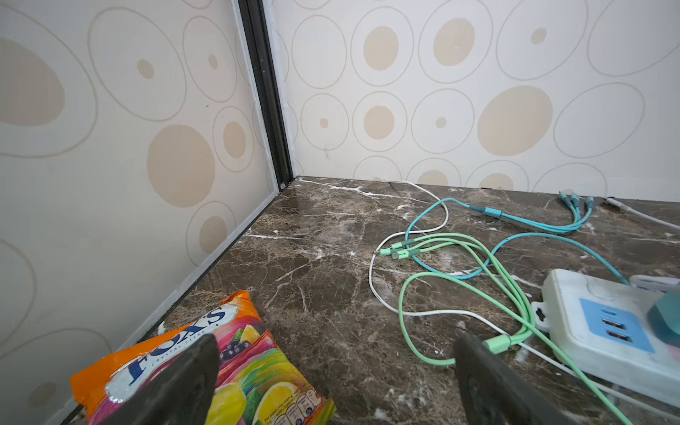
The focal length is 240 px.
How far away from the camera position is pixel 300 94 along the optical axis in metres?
0.47

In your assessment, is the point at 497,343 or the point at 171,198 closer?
the point at 497,343

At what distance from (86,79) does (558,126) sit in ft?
2.02

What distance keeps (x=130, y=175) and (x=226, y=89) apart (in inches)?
7.88

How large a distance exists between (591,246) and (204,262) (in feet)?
1.74

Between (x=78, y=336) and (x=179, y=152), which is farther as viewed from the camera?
(x=179, y=152)

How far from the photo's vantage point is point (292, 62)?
444 mm

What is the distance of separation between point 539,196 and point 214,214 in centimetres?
53.1

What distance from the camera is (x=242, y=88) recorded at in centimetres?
42.8

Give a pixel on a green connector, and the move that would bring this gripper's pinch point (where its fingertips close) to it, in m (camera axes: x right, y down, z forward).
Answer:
[497, 344], offset (0.130, 0.048, 0.097)

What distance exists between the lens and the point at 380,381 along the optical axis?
0.19 meters

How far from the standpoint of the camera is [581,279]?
215 mm

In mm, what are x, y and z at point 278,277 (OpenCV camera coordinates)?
(-70, 73, 285)

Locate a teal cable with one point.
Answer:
(493, 213)

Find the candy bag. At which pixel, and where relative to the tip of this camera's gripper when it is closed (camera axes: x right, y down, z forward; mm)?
[258, 360], offset (-59, 53, 85)

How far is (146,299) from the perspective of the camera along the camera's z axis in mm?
298

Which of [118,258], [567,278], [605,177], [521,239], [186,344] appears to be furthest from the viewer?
[605,177]

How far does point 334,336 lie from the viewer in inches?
8.71

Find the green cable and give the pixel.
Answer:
(501, 278)

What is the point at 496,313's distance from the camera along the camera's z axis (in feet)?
0.75

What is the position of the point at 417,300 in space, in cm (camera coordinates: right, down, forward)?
(8.3, 8.5, 24.7)
